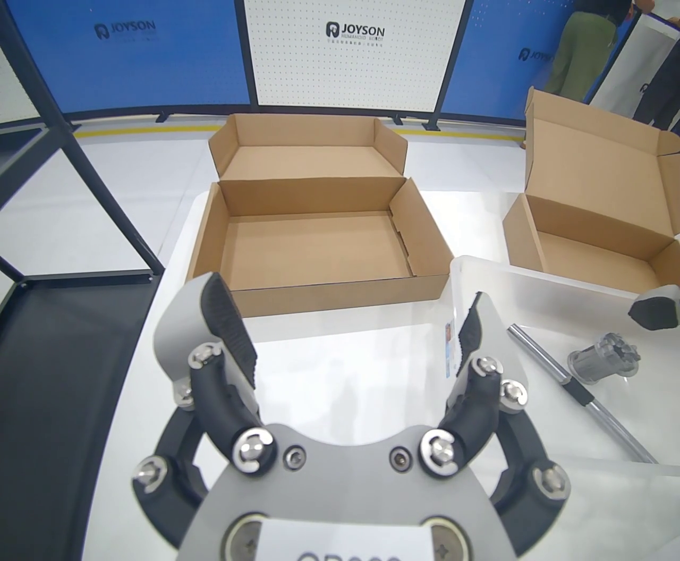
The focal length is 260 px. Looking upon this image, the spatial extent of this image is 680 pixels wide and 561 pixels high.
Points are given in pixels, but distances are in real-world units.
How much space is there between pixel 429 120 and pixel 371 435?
2365 millimetres

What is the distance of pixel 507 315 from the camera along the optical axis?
35.0cm

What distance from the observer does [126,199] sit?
1273 mm

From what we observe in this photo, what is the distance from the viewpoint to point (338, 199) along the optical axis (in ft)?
1.529

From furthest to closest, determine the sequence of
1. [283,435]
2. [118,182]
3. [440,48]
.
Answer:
[440,48]
[118,182]
[283,435]

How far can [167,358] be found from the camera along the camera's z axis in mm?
85

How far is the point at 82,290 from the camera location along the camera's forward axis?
50.2cm

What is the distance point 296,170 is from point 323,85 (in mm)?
1726

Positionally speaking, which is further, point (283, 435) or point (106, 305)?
point (106, 305)

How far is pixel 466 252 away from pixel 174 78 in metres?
2.200

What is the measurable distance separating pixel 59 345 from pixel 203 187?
1174mm

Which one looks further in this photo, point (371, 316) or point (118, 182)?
point (118, 182)

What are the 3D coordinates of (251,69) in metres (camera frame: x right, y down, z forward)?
(-0.562, -1.431, 1.633)

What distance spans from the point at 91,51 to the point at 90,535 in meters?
2.450

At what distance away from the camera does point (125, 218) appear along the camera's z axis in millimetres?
491

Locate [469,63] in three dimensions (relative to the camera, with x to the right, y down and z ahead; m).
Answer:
(0.952, -1.551, 1.690)

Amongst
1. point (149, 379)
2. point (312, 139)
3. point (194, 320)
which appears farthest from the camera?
point (312, 139)

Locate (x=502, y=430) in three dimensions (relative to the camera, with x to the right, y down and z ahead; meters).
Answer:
(0.054, 0.048, 0.079)

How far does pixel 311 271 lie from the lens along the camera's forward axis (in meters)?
0.402

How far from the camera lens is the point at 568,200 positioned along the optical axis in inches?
17.10

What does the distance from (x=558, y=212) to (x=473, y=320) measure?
20.07 inches

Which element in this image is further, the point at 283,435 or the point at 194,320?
the point at 194,320

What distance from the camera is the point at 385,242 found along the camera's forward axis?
0.449 m
